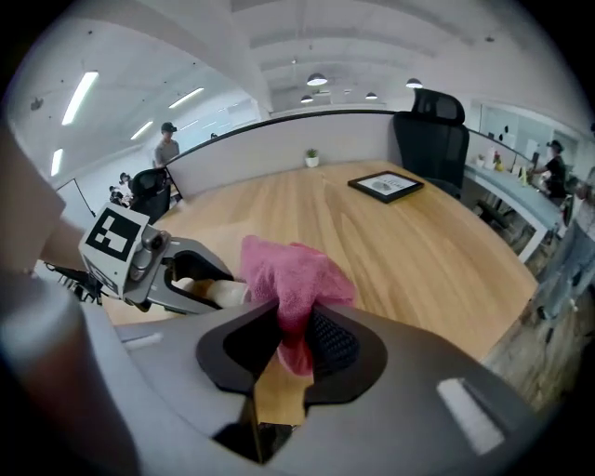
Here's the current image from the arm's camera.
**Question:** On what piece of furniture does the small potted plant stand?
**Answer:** On the wooden table.

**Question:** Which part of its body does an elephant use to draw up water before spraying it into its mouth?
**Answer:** An elephant uses its trunk to draw up water.

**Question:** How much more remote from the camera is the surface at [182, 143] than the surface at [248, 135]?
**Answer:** 3.212 m

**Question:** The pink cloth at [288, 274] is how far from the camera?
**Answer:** 0.102 m

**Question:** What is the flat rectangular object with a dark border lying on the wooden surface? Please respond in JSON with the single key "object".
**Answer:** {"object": "picture frame"}

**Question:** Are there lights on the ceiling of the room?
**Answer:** Yes, there are lights on the ceiling.

